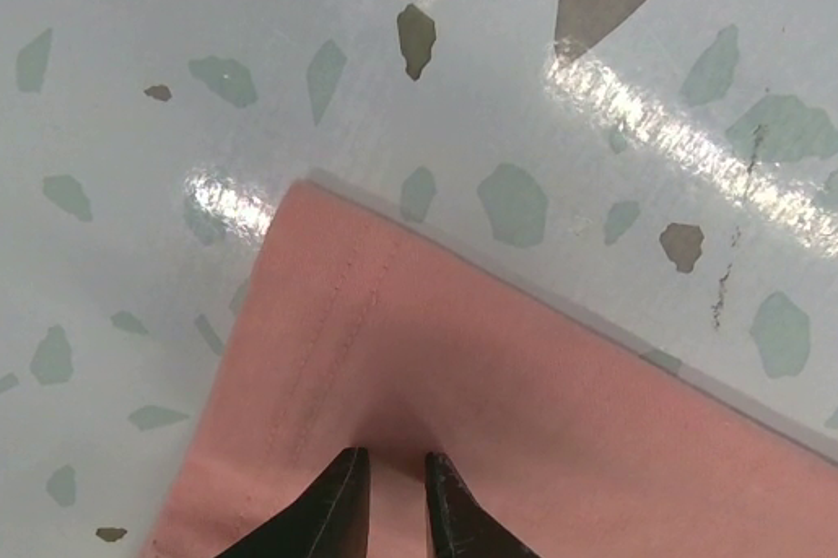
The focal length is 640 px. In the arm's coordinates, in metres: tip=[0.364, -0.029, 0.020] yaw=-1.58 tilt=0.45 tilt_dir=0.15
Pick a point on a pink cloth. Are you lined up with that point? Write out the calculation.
Pink cloth: pixel (371, 340)
Going straight down, the gripper lands at: (398, 445)
Offset right in the picture ≈ -0.005 m
Offset up in the picture ≈ 0.027 m
Picture right, in the arm's axes = (cos(yaw), sin(yaw)) = (cos(-1.58), sin(-1.58)) = (-0.009, -1.000)
Picture up, in the arm's axes = (-sin(yaw), cos(yaw)) = (1.000, -0.009)
Move = offset right * picture right + offset up * picture up = -0.005 * (-0.009, -1.000) + 0.027 * (1.000, -0.009) = (0.027, 0.005) m
Target = tip + move = (0.364, -0.029) + (0.027, 0.005) = (0.391, -0.024) m
Length of the move = sqrt(0.027^2 + 0.005^2) = 0.027 m
Lined up (within 0.02 m)? 0.027 >= 0.02, so no
